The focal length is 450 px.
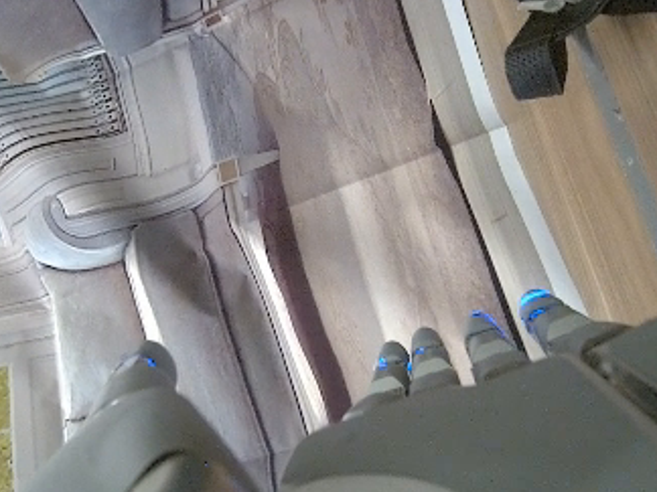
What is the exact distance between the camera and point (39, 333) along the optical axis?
1.908 feet

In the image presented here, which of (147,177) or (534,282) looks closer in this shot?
(534,282)

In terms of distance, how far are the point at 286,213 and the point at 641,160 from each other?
0.310 meters

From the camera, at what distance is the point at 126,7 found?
56.0 centimetres

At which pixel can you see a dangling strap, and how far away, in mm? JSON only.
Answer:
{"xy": [550, 47], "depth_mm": 211}

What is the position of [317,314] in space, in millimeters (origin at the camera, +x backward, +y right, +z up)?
(-450, -12, -65)

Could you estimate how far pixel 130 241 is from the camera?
20.14 inches

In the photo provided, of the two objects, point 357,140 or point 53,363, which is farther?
point 53,363

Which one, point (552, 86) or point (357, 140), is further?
point (357, 140)

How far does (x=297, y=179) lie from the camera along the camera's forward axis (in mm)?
488

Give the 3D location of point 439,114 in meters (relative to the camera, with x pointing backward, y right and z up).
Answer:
(-0.470, 0.111, 0.121)

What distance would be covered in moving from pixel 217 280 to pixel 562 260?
1.130 ft

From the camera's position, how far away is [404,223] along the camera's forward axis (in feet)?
1.461

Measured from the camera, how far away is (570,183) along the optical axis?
1.115ft

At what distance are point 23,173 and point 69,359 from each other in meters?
0.222

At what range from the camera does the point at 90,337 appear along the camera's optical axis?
0.548 meters

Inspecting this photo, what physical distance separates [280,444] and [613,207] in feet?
1.240

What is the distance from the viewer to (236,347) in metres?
0.489
